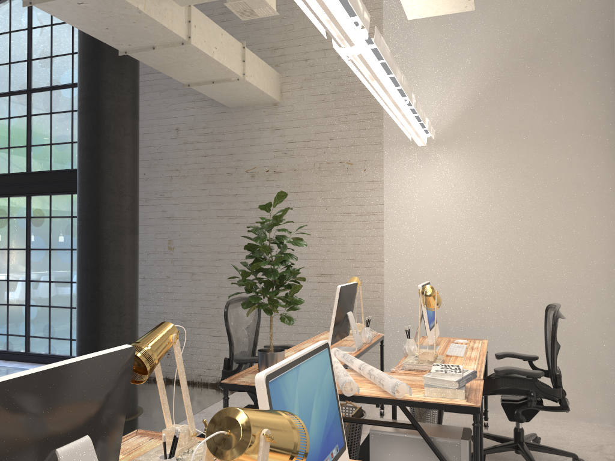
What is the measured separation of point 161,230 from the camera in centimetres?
602

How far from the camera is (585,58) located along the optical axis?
458 cm

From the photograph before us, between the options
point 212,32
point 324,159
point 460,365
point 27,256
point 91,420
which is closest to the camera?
point 91,420

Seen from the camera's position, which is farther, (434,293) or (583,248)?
(583,248)

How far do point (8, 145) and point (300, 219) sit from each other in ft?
14.9

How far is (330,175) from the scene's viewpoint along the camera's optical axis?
5349 mm

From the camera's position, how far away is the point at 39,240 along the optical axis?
277 inches

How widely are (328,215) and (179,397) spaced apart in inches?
92.9

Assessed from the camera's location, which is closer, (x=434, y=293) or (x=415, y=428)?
(x=415, y=428)

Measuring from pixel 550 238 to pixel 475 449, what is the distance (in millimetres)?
2709

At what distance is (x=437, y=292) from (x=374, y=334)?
1213 mm

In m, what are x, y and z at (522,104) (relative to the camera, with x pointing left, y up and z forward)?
(-1.92, 1.19, 4.74)

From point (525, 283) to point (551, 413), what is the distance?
1.14 meters

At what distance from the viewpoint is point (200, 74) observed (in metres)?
4.64

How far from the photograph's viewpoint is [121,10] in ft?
11.1

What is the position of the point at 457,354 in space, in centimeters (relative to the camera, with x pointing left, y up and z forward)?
(-103, -79, 365)

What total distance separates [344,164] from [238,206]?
1235 mm

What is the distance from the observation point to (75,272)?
6.83 m

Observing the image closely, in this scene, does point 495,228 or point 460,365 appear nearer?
point 460,365

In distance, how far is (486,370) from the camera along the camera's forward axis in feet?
14.0

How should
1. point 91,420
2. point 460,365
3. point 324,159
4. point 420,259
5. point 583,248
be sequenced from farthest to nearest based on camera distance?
point 324,159 → point 420,259 → point 583,248 → point 460,365 → point 91,420

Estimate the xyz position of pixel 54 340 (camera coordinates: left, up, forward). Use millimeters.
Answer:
(3294, -1319, 6929)

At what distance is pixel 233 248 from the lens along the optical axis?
5.71 metres
